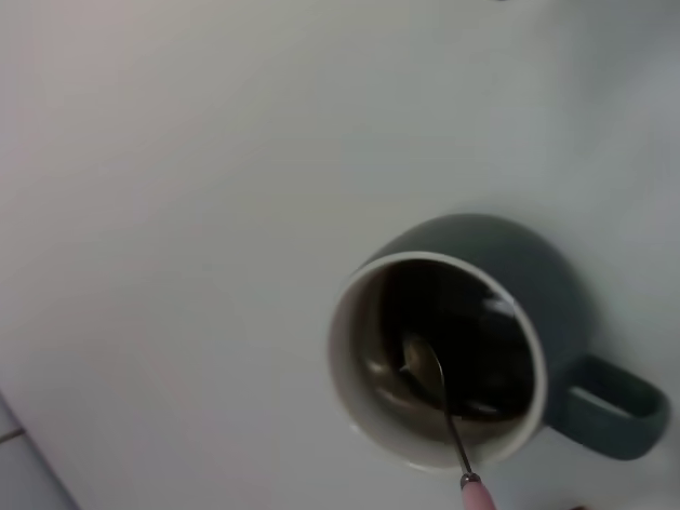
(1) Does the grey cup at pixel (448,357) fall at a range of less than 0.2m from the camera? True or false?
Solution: False.
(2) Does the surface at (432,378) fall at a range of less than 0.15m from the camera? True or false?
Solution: False.
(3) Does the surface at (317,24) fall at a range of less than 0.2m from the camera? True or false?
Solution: False.
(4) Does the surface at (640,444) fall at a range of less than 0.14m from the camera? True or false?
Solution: False.
